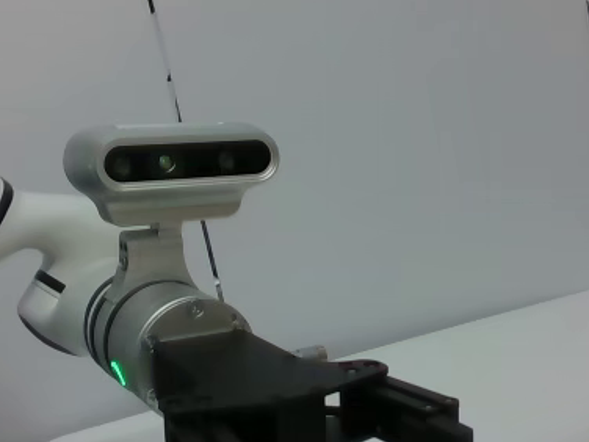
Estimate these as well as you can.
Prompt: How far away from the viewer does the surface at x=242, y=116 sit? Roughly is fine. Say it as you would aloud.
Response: Eighty-seven centimetres.

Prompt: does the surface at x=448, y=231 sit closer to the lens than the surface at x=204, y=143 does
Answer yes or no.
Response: No.

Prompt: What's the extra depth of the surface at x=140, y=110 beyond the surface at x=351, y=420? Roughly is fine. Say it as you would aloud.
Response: Forty-seven centimetres.

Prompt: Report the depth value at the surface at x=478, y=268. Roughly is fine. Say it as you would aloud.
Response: Ninety-two centimetres.

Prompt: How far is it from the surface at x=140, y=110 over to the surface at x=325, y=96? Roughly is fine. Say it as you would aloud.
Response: Seventeen centimetres.

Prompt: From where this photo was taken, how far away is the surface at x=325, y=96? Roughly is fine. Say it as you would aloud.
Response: Eighty-eight centimetres.

